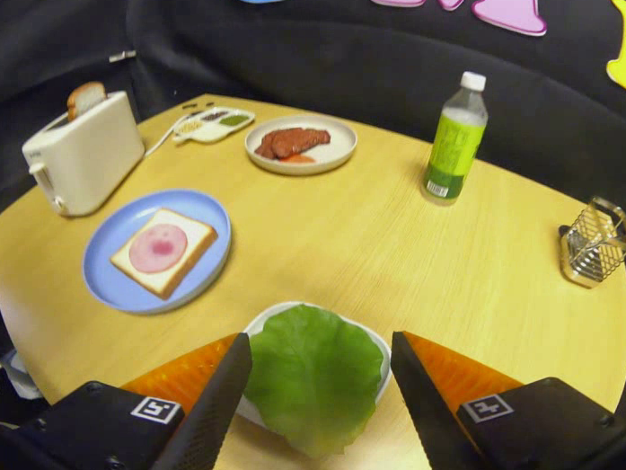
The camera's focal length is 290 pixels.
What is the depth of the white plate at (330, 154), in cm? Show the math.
Physical span ≈ 20.4 cm
Edges: (245, 145), (356, 145)
Apparent span = 356 - 245 = 111 px
Depth = focal length × physical span / apparent span = 290 × 20.4 / 111 = 53.3 cm
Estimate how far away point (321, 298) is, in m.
0.29
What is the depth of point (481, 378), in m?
0.09
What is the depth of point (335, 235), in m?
0.37
